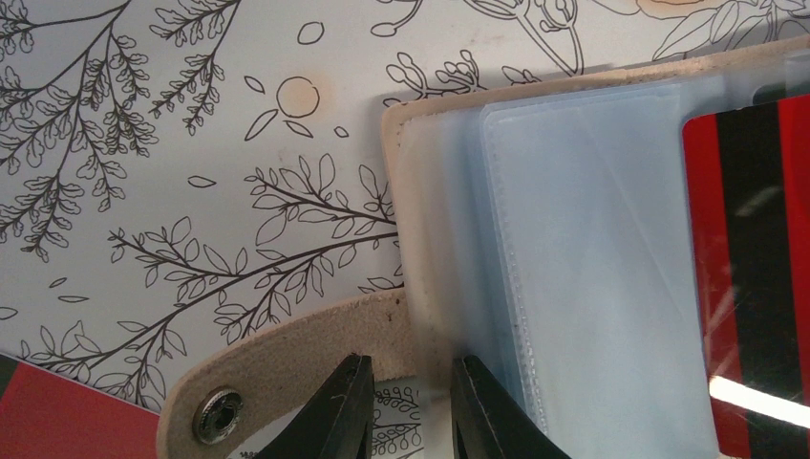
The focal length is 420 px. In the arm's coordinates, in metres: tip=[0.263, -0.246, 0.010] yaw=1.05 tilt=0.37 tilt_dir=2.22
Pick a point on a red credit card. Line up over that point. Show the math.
Red credit card: at (746, 145)
Going straight down, the gripper lands at: (413, 373)
Gap right in the image ≈ 0.074 m
Gap up in the image ≈ 0.052 m
Image right, in the arm's axes = (cos(yaw), sin(yaw)) = (cos(1.05), sin(1.05)) = (0.498, 0.867)
Image up, in the arm's axes = (-sin(yaw), cos(yaw)) = (-0.867, 0.498)
Move = gap right × image right + gap up × image up = 0.074 × (0.498, 0.867) + 0.052 × (-0.867, 0.498) = (-0.008, 0.090) m
Goal = tip + move = (0.263, -0.246) + (-0.008, 0.090) = (0.255, -0.156) m
Distance to move = √((-0.008)² + 0.090²) = 0.090 m
Lined up before moving (within 0.02 m)? 0.090 ≥ 0.02, so no
